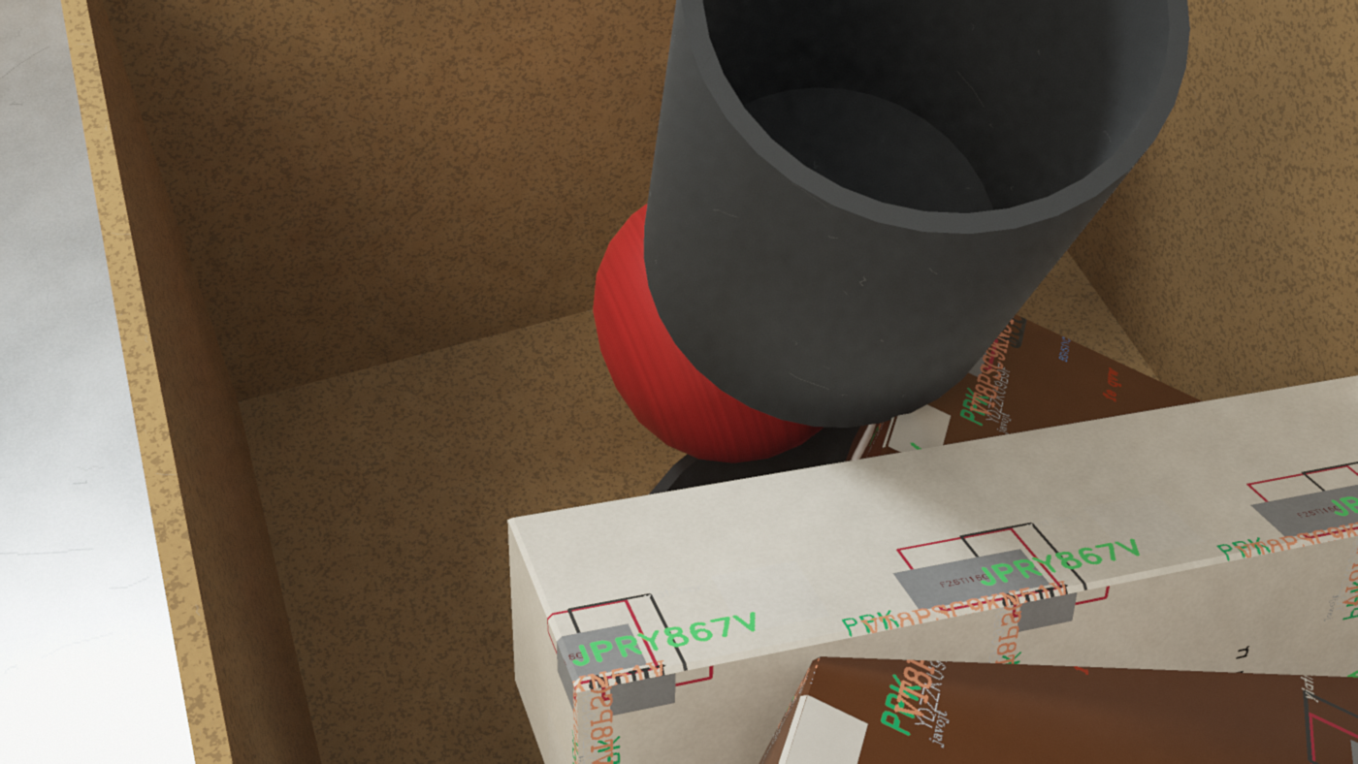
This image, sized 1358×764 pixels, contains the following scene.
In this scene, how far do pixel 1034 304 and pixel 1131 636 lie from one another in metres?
0.23

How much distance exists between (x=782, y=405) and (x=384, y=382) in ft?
0.64

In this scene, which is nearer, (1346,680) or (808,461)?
(1346,680)

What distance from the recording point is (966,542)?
26.7 centimetres

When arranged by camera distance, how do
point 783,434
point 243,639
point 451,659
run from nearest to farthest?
1. point 243,639
2. point 783,434
3. point 451,659

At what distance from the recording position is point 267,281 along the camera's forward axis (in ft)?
1.41

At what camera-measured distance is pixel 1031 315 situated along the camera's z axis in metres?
0.48

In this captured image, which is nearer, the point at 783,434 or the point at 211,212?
the point at 783,434

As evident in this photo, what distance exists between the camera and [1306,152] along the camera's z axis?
0.37m

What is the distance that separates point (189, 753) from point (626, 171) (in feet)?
0.62

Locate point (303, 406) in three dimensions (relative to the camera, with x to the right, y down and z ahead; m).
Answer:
(-0.107, 0.007, 0.459)

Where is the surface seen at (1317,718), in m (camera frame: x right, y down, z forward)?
(0.109, 0.058, 0.277)

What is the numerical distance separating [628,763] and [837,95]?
146 mm

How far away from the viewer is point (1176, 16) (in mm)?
231

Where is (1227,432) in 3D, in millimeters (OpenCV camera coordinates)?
(101, 9, 298)

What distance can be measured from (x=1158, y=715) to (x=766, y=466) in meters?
0.16

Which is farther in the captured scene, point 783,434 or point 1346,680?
point 783,434

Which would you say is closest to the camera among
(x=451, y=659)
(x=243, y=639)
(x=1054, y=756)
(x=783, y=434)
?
(x=1054, y=756)

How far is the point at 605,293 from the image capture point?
362mm

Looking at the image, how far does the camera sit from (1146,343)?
46.6cm

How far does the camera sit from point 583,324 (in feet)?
1.57

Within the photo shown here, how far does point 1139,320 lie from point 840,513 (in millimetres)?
223

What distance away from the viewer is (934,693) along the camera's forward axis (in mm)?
249
